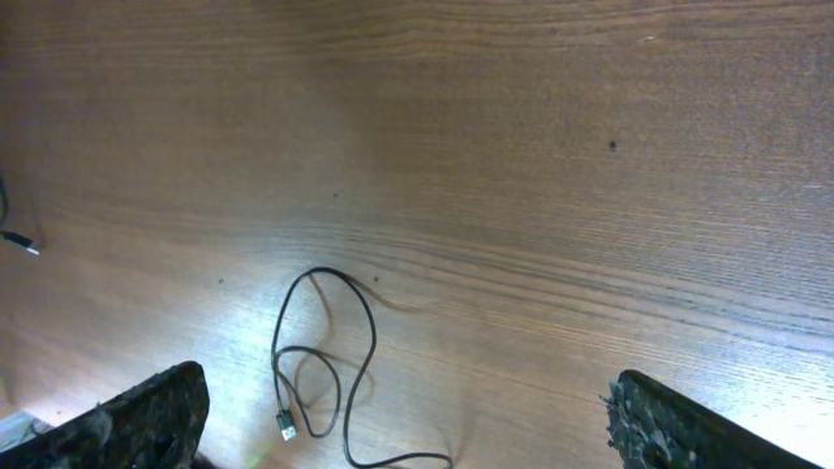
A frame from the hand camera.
1. Does reaching the plug located at column 284, row 416 mean moving the hand left or right? Tell me briefly.
Left!
2. After a 35 cm push forward along its pointing axis, is the end effector still shy of the plug located at column 284, row 416?
no
3. Give the up/down error between the gripper's forward axis and the plug located at column 284, row 416, measured in the wrist camera view. Give it in centimetres. Answer in a sentence.
Nudge it 28.3 cm down.
